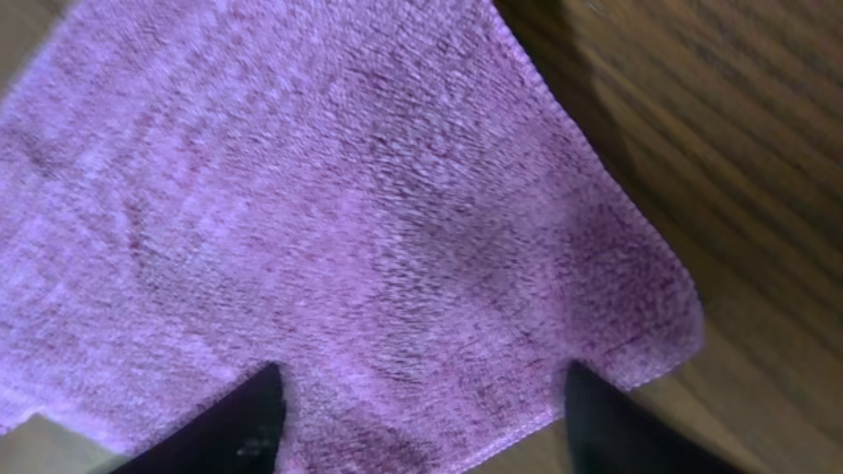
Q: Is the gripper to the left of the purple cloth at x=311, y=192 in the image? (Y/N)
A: N.
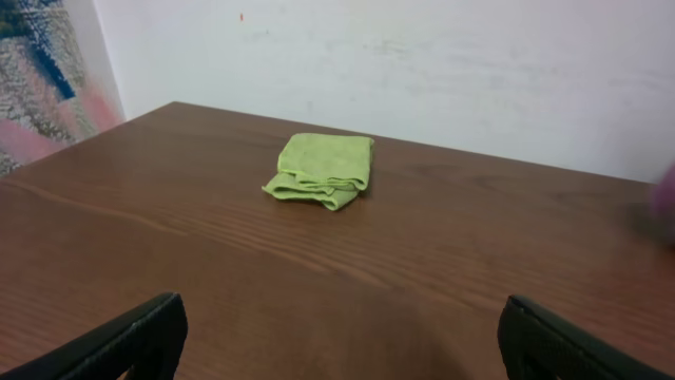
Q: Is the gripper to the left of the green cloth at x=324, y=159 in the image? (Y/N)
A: N.
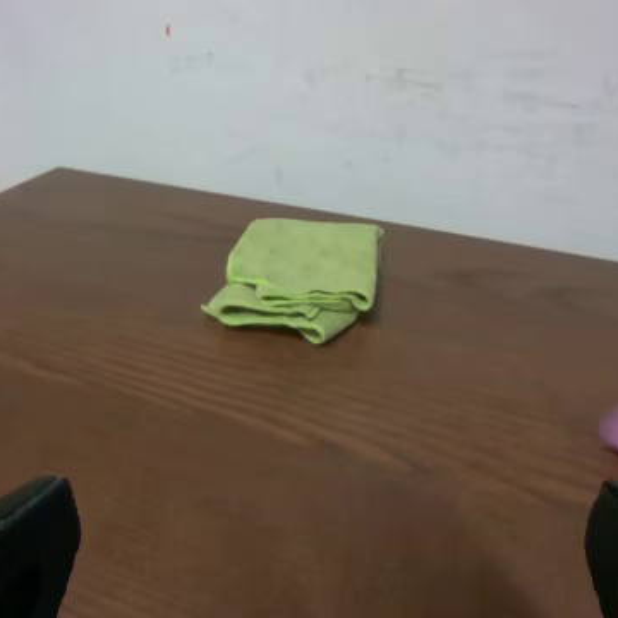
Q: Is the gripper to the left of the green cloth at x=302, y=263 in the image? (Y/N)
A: N.
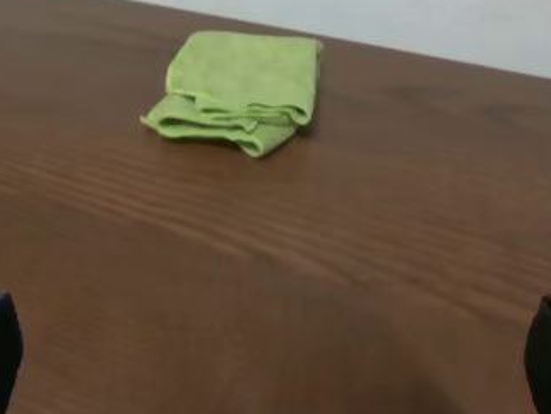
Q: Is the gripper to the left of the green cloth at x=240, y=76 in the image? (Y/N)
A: N.
